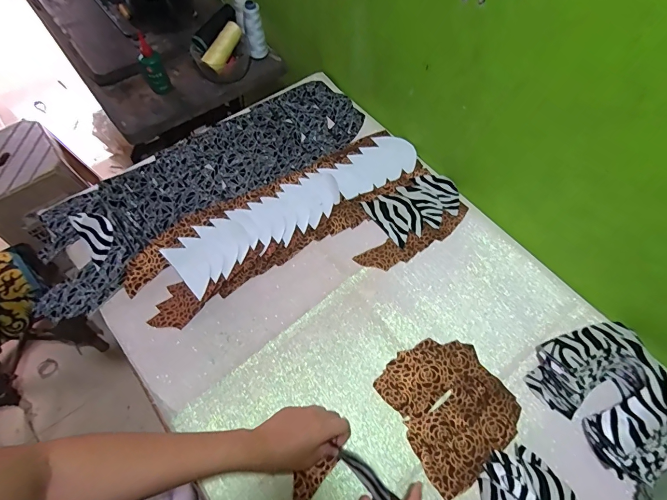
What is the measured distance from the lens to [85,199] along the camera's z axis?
634mm

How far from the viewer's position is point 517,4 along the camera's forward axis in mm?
444

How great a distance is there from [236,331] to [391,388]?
24.3cm

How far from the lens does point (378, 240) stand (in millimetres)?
641

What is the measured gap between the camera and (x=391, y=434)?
1.645ft

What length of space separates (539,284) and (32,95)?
8.856 ft

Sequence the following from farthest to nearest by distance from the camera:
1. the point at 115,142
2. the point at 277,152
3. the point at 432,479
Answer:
the point at 115,142, the point at 277,152, the point at 432,479

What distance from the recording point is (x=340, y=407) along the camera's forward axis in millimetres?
517

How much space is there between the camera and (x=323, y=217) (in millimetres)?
655

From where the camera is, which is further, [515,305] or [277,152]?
[277,152]

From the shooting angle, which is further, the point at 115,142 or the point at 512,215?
the point at 115,142

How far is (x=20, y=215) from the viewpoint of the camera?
117.9 centimetres

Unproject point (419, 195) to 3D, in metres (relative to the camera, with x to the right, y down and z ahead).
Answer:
(0.156, -0.100, 0.684)

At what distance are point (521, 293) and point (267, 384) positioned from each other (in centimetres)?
42.3

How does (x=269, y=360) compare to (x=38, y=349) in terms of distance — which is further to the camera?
(x=38, y=349)

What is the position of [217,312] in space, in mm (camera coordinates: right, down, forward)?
(-180, 97, 581)

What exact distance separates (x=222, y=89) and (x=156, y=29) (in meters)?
0.228

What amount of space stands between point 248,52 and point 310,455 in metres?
0.809

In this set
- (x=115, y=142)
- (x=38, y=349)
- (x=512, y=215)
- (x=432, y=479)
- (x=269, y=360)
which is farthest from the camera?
(x=115, y=142)

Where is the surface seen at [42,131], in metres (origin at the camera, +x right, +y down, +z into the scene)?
(-0.988, -0.402, 1.270)

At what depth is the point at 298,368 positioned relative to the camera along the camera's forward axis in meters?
0.541

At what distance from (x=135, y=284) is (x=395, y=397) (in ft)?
1.427

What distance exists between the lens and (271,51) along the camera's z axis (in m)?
0.895
